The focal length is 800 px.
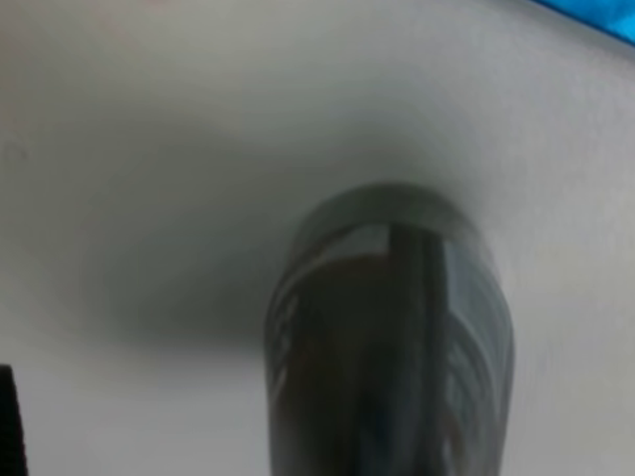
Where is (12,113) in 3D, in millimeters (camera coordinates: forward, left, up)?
(176, 66, 27)

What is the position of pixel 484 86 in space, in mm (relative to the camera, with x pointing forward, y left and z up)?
(164, -34, 31)

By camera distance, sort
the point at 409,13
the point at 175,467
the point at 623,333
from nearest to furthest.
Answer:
the point at 409,13, the point at 623,333, the point at 175,467

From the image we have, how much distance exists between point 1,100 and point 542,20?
11.5 centimetres

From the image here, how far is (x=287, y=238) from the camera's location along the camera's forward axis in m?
0.181

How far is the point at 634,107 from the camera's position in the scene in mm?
163

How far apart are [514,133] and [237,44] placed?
6.1 centimetres

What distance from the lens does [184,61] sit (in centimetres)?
16.8

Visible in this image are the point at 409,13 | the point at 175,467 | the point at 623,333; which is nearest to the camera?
the point at 409,13

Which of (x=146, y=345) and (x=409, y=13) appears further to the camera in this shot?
(x=146, y=345)

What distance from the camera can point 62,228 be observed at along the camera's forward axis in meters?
0.185

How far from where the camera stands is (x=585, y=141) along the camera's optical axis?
0.167 meters

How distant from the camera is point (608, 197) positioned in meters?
0.171

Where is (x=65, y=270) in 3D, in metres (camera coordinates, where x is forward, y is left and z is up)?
(0.189, 0.059, -0.008)

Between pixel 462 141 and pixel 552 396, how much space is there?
0.217 ft

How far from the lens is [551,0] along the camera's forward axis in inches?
4.63

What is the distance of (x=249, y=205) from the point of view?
0.587 ft

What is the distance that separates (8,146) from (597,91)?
127 mm

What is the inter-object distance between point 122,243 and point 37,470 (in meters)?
0.070

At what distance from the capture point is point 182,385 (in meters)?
0.198

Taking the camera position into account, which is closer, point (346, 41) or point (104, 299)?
point (346, 41)
